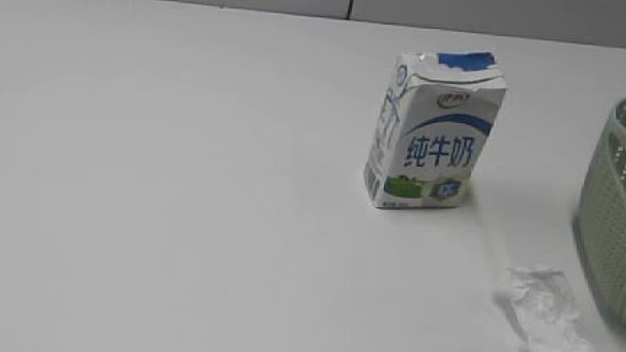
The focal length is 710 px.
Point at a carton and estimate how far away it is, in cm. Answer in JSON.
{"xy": [445, 99], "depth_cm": 45.5}
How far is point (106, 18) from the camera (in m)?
0.675
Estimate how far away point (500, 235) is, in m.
0.515
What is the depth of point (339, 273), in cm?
47.7
